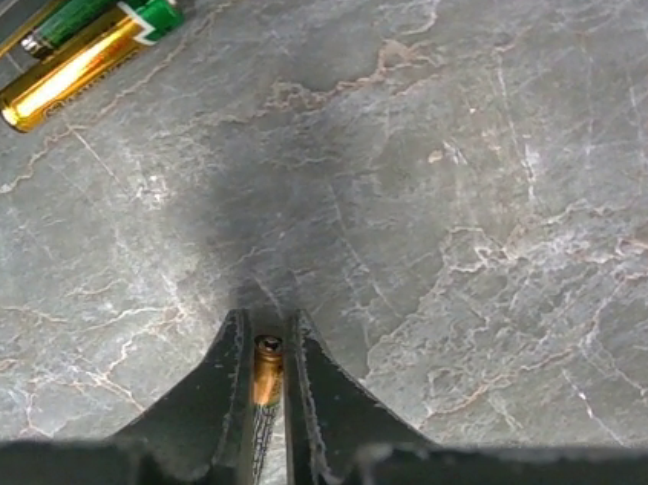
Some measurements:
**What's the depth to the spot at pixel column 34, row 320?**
6.1 inches

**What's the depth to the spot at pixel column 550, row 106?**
5.4 inches

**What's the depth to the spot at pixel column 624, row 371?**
6.1 inches

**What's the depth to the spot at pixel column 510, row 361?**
6.1 inches

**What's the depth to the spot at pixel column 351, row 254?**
5.8 inches

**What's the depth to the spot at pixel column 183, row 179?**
5.7 inches

